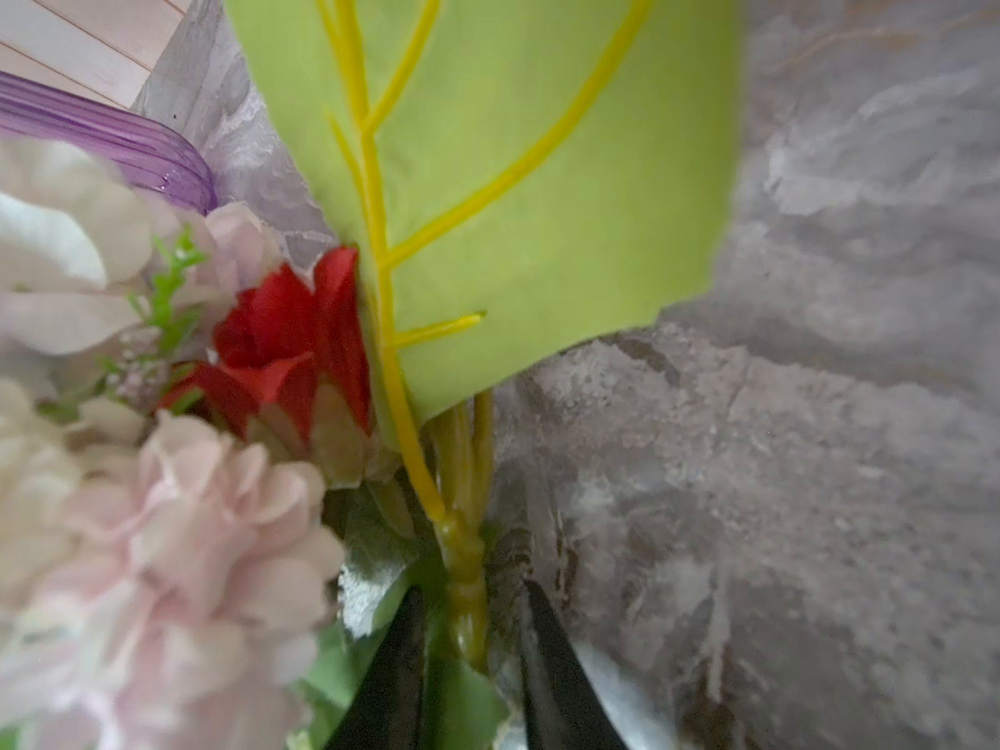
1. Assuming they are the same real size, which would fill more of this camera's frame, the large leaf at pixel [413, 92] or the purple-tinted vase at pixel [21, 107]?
the large leaf
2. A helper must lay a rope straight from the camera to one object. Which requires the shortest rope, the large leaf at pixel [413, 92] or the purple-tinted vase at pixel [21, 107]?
the large leaf
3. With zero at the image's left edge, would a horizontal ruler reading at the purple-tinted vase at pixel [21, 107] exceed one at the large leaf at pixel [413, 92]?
no
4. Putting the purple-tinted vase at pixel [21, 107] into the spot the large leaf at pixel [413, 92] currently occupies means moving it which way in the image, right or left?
right
